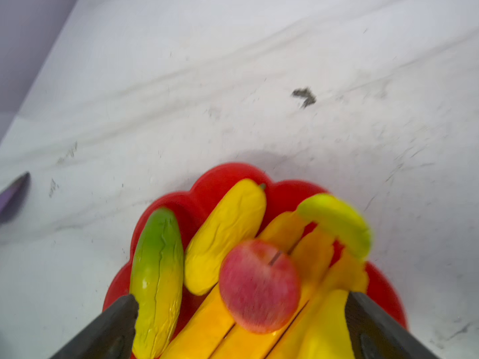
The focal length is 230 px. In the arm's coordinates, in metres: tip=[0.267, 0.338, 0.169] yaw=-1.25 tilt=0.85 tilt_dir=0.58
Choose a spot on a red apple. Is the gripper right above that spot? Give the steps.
Red apple: at (259, 282)
Spot straight below the gripper: (265, 288)
Error right in the image ≈ -0.004 m
Error up in the image ≈ 0.003 m
Image right, in the arm's axes = (cos(yaw), sin(yaw)) = (cos(-1.25), sin(-1.25)) = (0.315, -0.949)
Image up, in the arm's axes = (-sin(yaw), cos(yaw)) = (0.949, 0.315)
Move = error right · image right + error up · image up = -0.004 · (0.315, -0.949) + 0.003 · (0.949, 0.315) = (0.002, 0.005) m
Target = tip + move = (0.267, 0.338) + (0.002, 0.005) = (0.269, 0.343) m
Distance to move = √(0.002² + 0.005²) = 0.005 m
Lined up (within 0.02 m)? 0.005 < 0.02, so yes
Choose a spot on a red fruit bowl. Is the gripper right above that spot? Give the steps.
Red fruit bowl: at (193, 204)
Spot straight below the gripper: (265, 288)
Error right in the image ≈ -0.082 m
Error up in the image ≈ 0.071 m
Image right, in the arm's axes = (cos(yaw), sin(yaw)) = (cos(-1.25), sin(-1.25)) = (0.315, -0.949)
Image up, in the arm's axes = (-sin(yaw), cos(yaw)) = (0.949, 0.315)
Move = error right · image right + error up · image up = -0.082 · (0.315, -0.949) + 0.071 · (0.949, 0.315) = (0.042, 0.100) m
Target = tip + move = (0.267, 0.338) + (0.042, 0.100) = (0.309, 0.438) m
Distance to move = √(0.042² + 0.100²) = 0.108 m
Lined up (within 0.02 m)? 0.108 ≥ 0.02, so no
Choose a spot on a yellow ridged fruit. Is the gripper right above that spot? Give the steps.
Yellow ridged fruit: at (230, 225)
Spot straight below the gripper: (265, 288)
Error right in the image ≈ -0.034 m
Error up in the image ≈ 0.046 m
Image right, in the arm's axes = (cos(yaw), sin(yaw)) = (cos(-1.25), sin(-1.25)) = (0.315, -0.949)
Image up, in the arm's axes = (-sin(yaw), cos(yaw)) = (0.949, 0.315)
Move = error right · image right + error up · image up = -0.034 · (0.315, -0.949) + 0.046 · (0.949, 0.315) = (0.033, 0.047) m
Target = tip + move = (0.267, 0.338) + (0.033, 0.047) = (0.300, 0.385) m
Distance to move = √(0.033² + 0.047²) = 0.057 m
Lined up (within 0.02 m)? 0.057 ≥ 0.02, so no
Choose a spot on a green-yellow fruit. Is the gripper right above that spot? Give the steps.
Green-yellow fruit: at (157, 264)
Spot straight below the gripper: (265, 288)
Error right in the image ≈ -0.097 m
Error up in the image ≈ 0.015 m
Image right, in the arm's axes = (cos(yaw), sin(yaw)) = (cos(-1.25), sin(-1.25)) = (0.315, -0.949)
Image up, in the arm's axes = (-sin(yaw), cos(yaw)) = (0.949, 0.315)
Move = error right · image right + error up · image up = -0.097 · (0.315, -0.949) + 0.015 · (0.949, 0.315) = (-0.016, 0.097) m
Target = tip + move = (0.267, 0.338) + (-0.016, 0.097) = (0.251, 0.435) m
Distance to move = √((-0.016)² + 0.097²) = 0.098 m
Lined up (within 0.02 m)? 0.098 ≥ 0.02, so no
